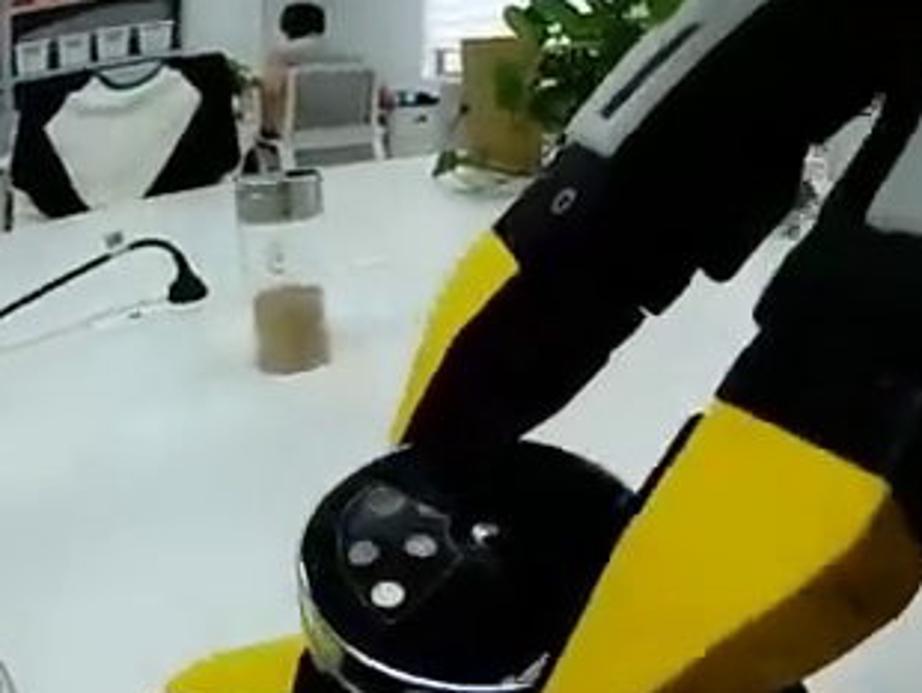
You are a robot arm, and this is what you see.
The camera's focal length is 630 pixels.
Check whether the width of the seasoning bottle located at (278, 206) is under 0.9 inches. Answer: No.
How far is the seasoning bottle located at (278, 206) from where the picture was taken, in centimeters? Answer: 34.3 centimeters.
